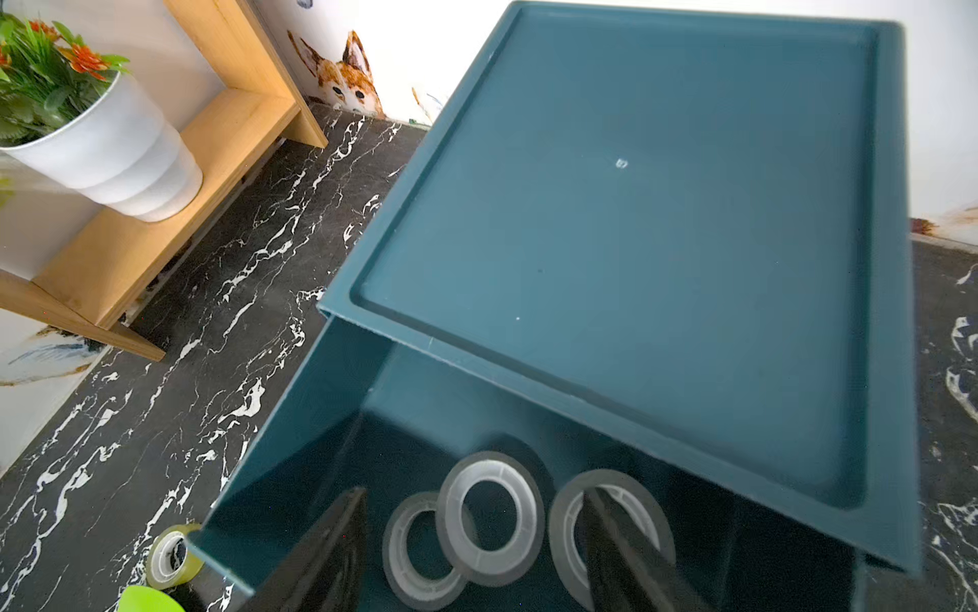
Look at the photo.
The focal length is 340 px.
Relative to the camera, the yellow-green tape roll @ (174, 566) sits at a depth of 0.313 metres.
The horizontal offset in the image from the tool tip to the yellow-green tape roll @ (174, 566) is 0.276 metres left.
